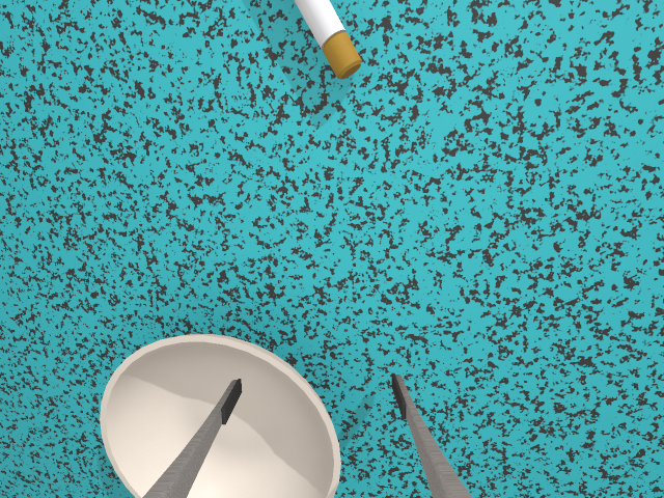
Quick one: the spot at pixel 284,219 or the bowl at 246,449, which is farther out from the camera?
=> The bowl at 246,449
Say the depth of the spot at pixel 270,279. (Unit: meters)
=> About 0.158 metres
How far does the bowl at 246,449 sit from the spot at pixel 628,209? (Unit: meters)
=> About 0.209 metres
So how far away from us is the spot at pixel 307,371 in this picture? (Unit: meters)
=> About 0.167 metres
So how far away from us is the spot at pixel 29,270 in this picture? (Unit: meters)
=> About 0.175 metres
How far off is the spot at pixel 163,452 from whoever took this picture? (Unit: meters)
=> About 0.176 metres
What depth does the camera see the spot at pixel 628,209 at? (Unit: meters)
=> About 0.130 metres
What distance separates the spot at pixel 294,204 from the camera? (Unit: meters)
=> About 0.147 metres
